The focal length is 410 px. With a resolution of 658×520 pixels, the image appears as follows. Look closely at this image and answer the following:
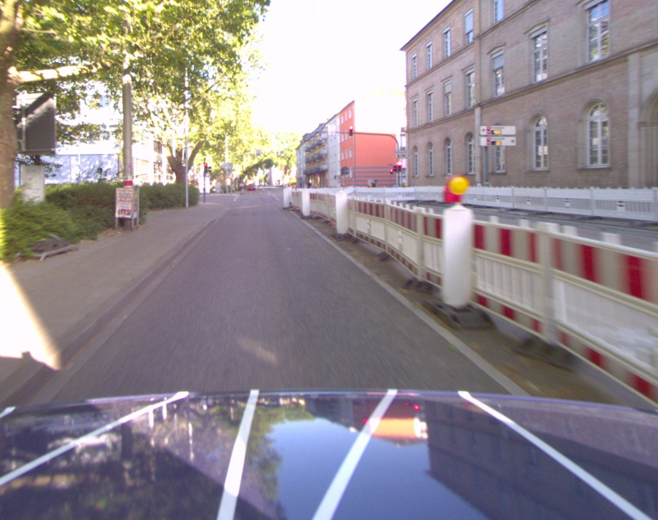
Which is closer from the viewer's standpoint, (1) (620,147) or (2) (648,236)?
(2) (648,236)

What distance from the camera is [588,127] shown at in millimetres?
18356

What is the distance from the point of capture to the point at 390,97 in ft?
175

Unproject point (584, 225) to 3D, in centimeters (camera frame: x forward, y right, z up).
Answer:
(1525, 820, 134)

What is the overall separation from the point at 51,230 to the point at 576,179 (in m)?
19.9

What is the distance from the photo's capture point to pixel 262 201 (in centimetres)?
3192

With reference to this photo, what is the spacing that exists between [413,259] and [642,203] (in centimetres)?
1136

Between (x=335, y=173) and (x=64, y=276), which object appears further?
(x=335, y=173)

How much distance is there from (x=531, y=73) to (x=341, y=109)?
4153 centimetres

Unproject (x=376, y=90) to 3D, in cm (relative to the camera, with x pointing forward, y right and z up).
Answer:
(5527, 631, 2345)

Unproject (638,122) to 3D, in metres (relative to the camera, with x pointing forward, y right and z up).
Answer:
(15.92, 10.64, 5.02)

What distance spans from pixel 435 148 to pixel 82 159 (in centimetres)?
4092

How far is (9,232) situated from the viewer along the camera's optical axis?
6.26 m

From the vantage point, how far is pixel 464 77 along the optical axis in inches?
1075

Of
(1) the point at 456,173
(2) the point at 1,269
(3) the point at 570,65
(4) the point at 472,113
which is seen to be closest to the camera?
(2) the point at 1,269

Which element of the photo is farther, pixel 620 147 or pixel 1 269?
pixel 620 147

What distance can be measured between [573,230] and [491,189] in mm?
7086

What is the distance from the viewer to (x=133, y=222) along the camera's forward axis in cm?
1090

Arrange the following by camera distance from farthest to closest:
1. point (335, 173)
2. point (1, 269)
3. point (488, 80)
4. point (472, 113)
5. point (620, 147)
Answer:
point (335, 173)
point (472, 113)
point (488, 80)
point (620, 147)
point (1, 269)

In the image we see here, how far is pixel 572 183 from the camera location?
19399 millimetres

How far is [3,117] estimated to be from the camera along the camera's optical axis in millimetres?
6608

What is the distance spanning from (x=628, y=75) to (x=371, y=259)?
1414 centimetres

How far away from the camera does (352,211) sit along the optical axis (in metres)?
9.96
